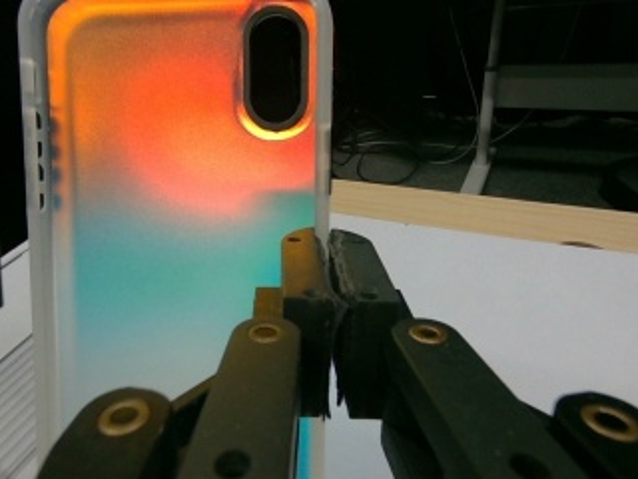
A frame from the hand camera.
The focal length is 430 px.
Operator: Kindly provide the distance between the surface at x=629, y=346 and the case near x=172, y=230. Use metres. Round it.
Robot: 0.31 m
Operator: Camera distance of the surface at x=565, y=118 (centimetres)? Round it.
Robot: 199 cm
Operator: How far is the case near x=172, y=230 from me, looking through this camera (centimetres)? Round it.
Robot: 10 cm
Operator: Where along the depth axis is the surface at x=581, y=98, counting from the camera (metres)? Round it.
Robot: 1.49 m
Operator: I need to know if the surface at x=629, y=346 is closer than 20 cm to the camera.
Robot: no
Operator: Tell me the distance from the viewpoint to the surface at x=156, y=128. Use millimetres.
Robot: 95 mm
